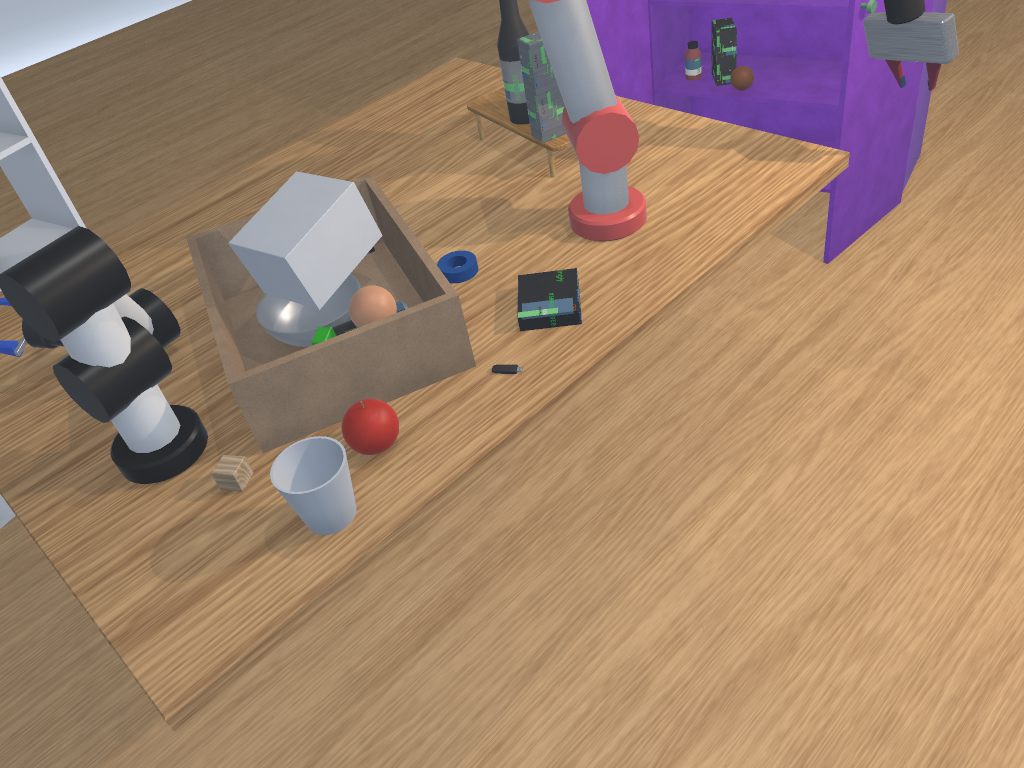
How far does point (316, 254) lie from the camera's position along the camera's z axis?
113.7 centimetres

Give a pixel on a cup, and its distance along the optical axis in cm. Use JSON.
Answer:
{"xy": [311, 472], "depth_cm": 99.6}

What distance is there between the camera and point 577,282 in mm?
1223

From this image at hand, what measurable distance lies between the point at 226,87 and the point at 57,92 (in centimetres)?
101.2

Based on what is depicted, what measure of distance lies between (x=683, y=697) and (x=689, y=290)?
69.9 centimetres

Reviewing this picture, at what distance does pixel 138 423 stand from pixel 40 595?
1.045 metres

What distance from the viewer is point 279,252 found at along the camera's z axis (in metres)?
1.106

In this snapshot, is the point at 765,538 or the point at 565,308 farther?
the point at 765,538

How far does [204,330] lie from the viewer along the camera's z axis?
1329 millimetres

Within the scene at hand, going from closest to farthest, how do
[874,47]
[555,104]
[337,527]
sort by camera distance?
1. [337,527]
2. [874,47]
3. [555,104]

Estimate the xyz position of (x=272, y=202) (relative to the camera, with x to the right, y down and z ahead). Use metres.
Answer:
(-0.332, -0.251, 1.184)

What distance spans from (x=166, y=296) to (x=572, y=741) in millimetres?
1000

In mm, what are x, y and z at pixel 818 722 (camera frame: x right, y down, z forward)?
(493, 545, 1377)

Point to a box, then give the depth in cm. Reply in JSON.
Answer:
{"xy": [549, 300], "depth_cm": 120.2}

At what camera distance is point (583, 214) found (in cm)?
133.9

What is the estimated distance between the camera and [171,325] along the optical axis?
124.7 cm

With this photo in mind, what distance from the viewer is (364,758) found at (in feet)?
4.765

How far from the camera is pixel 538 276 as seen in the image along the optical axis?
1.249 m

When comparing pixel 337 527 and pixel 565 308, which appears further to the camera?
pixel 565 308
